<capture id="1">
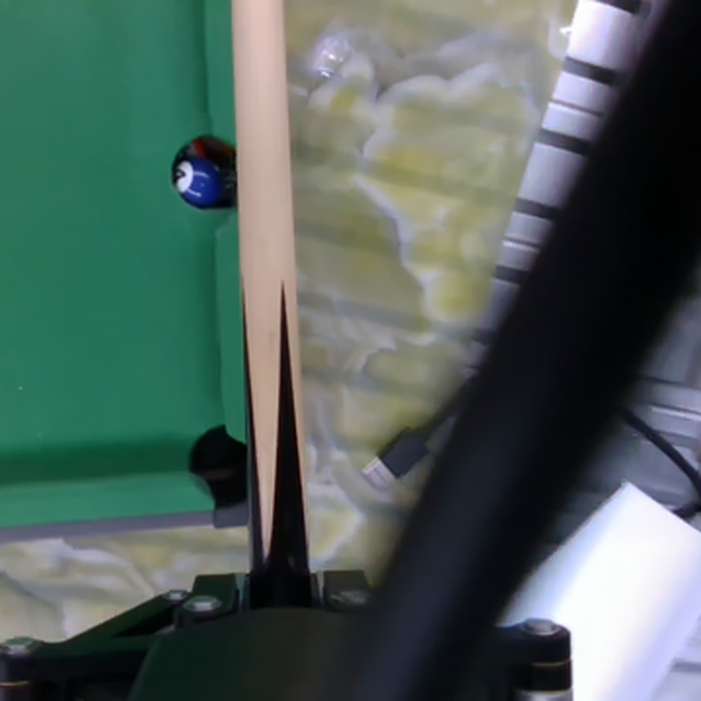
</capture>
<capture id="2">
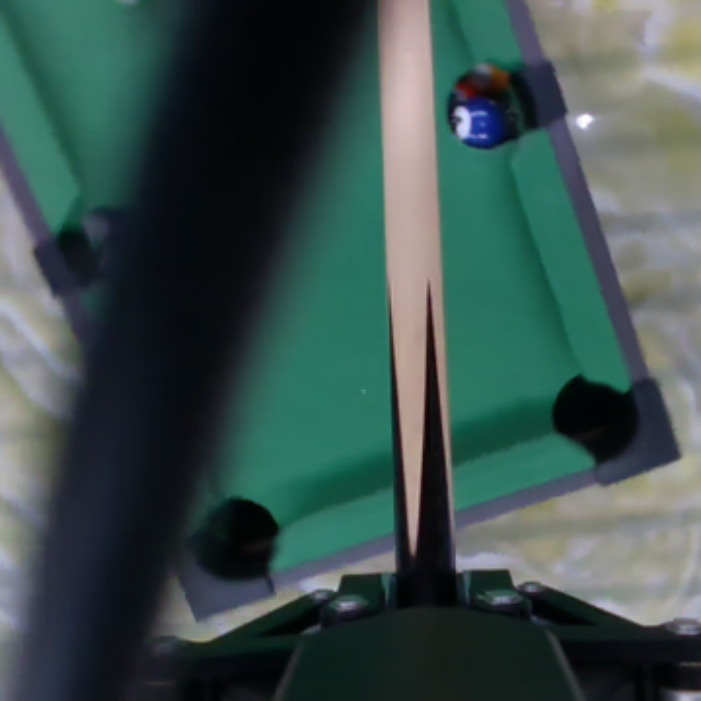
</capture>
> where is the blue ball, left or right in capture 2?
Right.
